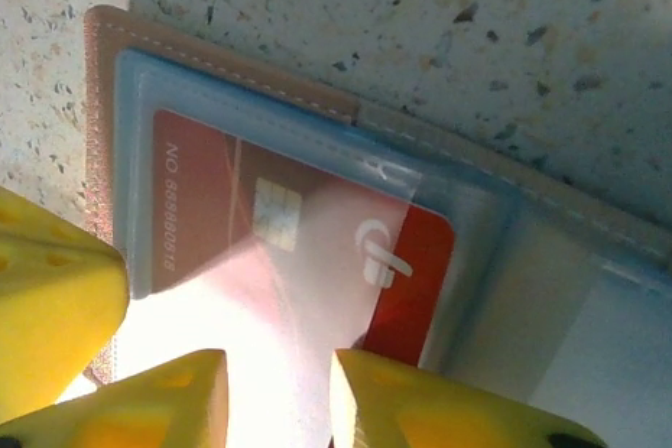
<question>If one sentence says the card holder at (x=100, y=90) is not left of centre and another says the card holder at (x=100, y=90) is not right of centre, which sentence is wrong, the first or the second?
A: the second
B: the first</question>
<answer>B</answer>
<question>In a right-to-left scan of the image, is the red credit card at (x=226, y=198) met after or before the midpoint?
A: after
B: before</question>
<answer>A</answer>
